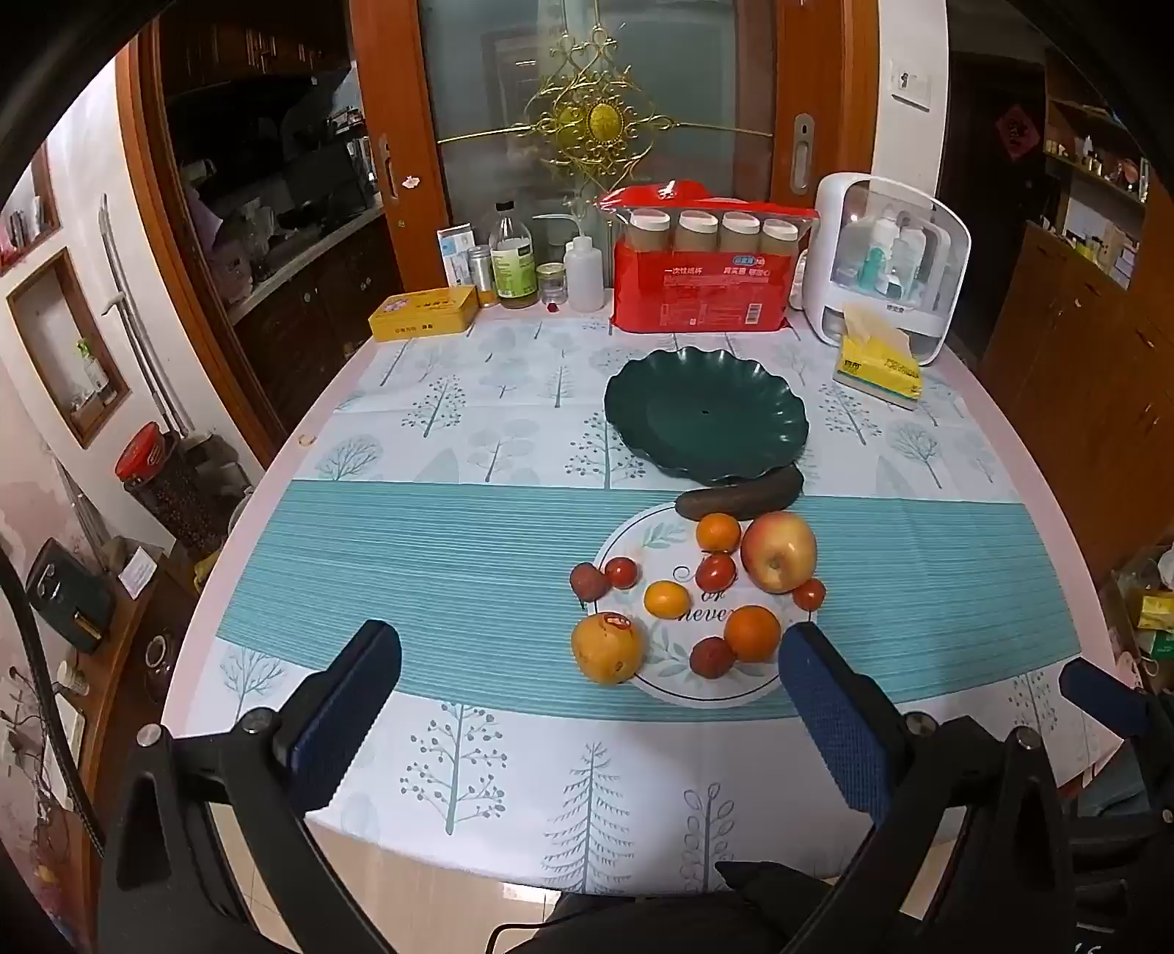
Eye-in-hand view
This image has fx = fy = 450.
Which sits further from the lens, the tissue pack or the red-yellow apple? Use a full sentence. Of the red-yellow apple and the tissue pack, the more distant from the viewpoint is the tissue pack.
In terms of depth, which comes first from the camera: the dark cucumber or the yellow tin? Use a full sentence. Of the dark cucumber and the yellow tin, the one in front from the camera's view is the dark cucumber.
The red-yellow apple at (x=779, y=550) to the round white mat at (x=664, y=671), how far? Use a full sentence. Going straight from the red-yellow apple to the round white mat covers 131 mm.
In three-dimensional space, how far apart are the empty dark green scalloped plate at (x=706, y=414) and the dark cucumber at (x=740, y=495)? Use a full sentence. The segment joining the empty dark green scalloped plate and the dark cucumber has a length of 150 mm.
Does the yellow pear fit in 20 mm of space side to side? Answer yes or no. No
